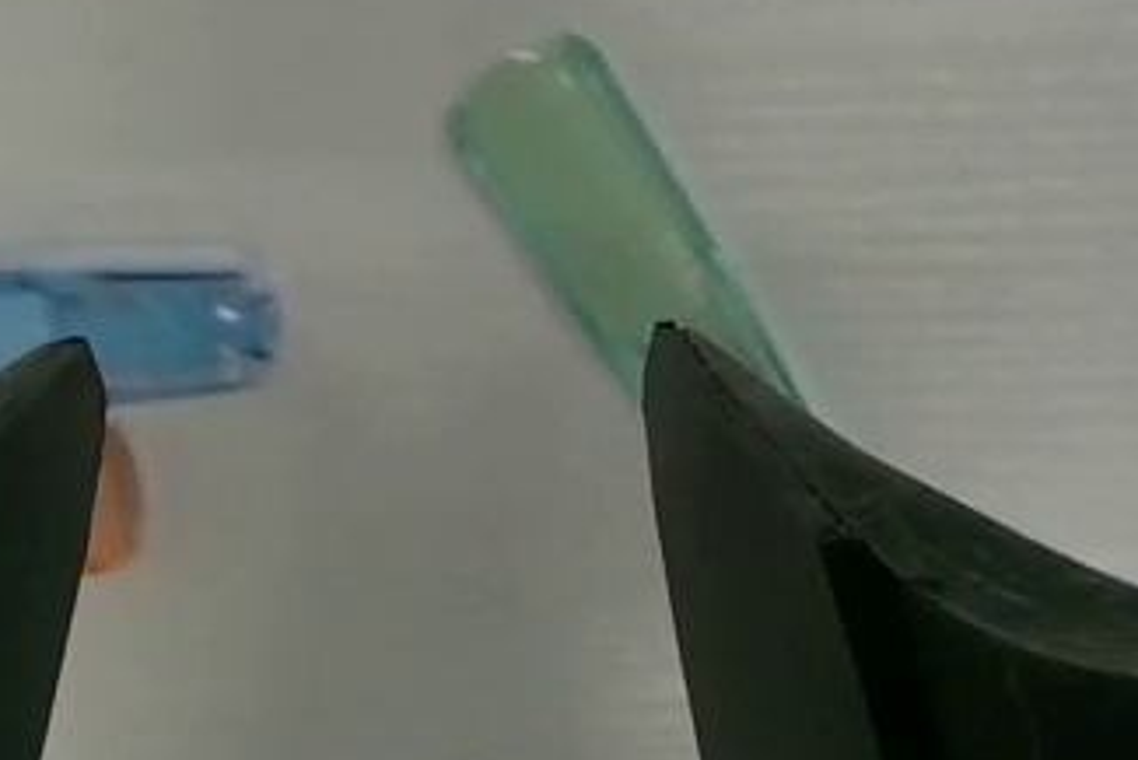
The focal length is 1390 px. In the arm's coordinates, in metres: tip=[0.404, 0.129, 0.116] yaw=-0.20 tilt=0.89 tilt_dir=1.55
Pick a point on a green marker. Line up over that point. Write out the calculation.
Green marker: pixel (618, 211)
Going straight down, the gripper lands at: (503, 296)
Error right in the image: about 0.020 m
Error up in the image: about 0.014 m
Image right, in the arm's axes = (cos(yaw), sin(yaw)) = (cos(-0.20), sin(-0.20)) = (0.980, -0.199)
Image up, in the arm's axes = (-sin(yaw), cos(yaw)) = (0.199, 0.980)
Move = error right * image right + error up * image up = 0.020 * (0.980, -0.199) + 0.014 * (0.199, 0.980) = (0.022, 0.010) m
Goal = tip + move = (0.404, 0.129) + (0.022, 0.010) = (0.426, 0.139) m
Distance to move = sqrt(0.022^2 + 0.010^2) = 0.024 m
Lined up before the move (within 0.02 m)? 0.024 >= 0.02, so no
